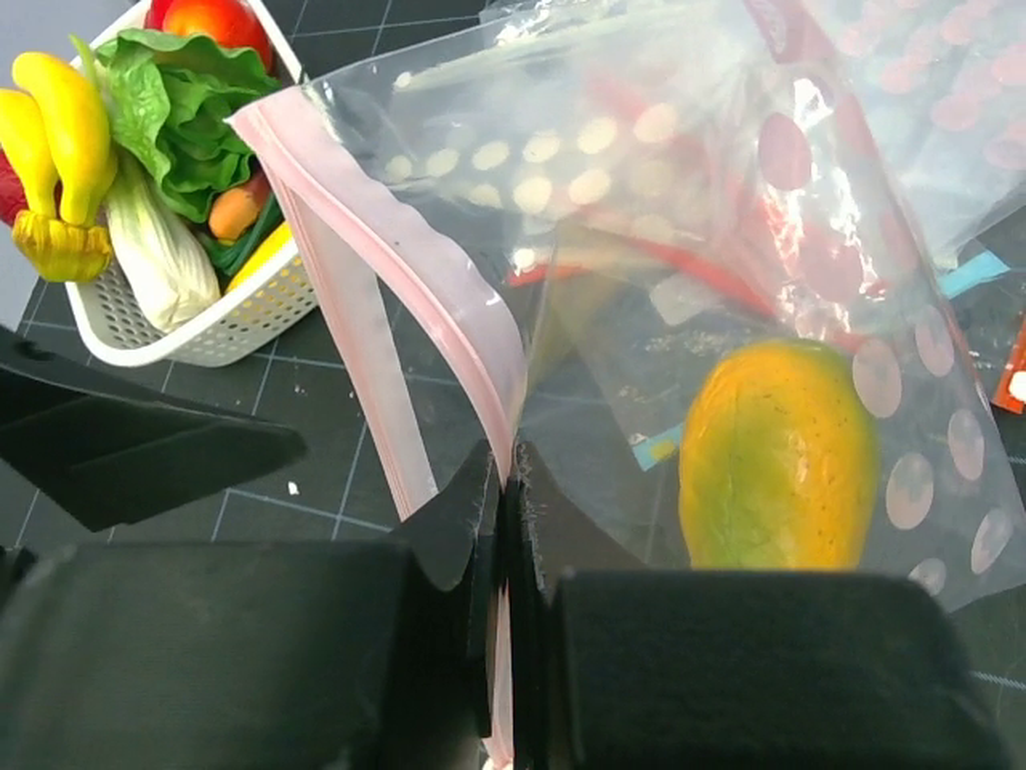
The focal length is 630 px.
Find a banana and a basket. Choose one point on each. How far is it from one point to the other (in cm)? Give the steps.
Banana: at (20, 153), depth ≈ 41.3 cm
Basket: at (276, 297), depth ≈ 43.5 cm
Offset in the image plane ≈ 18.8 cm
Depth offset = 43.5 − 41.3 = 2.2 cm
Distance = √(offset in the image plane² + depth offset²) = √(18.8² + 2.2²) = 18.9 cm
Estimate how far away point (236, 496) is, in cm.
46.6
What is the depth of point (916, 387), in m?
0.32
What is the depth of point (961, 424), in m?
0.32
